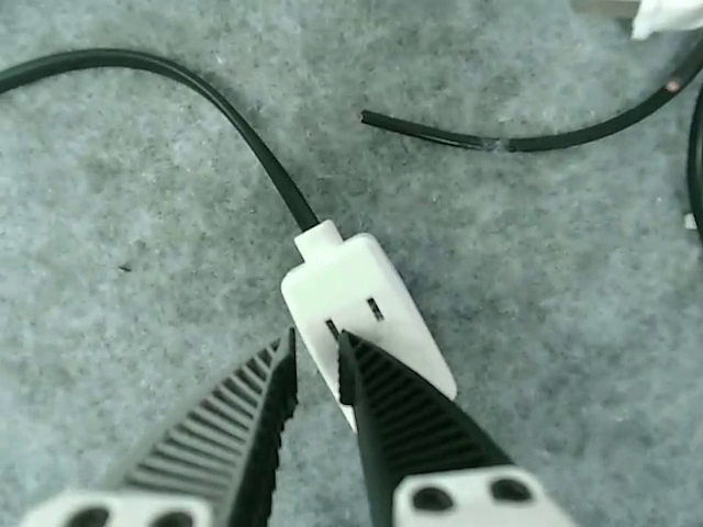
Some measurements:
**Which of the white outlet socket at [368, 318] or the spot at [419, 403] is the shorter distance from the camera? Use a full sentence.**
Comparing the white outlet socket at [368, 318] with the spot at [419, 403], the nearer to the camera is the spot at [419, 403].

**For this image, determine the depth of the spot at [73, 179]. [centimetres] Use a full sentence.**
The depth at the spot at [73, 179] is 13.2 cm.

**What is the distance between the camera and the spot at [250, 204], in centimetres? Use a full sentence.**
In this image, the depth of the spot at [250, 204] is roughly 13.5 cm.

**Could you estimate how far the spot at [191, 327] is from the camera, in centimetres? Use a full sentence.**
Looking through the camera, the spot at [191, 327] is about 13.8 cm away.

**What distance separates the spot at [7, 509] from the camera, in centimetres? Use a full sentence.**
In this image, the depth of the spot at [7, 509] is roughly 14.3 cm.

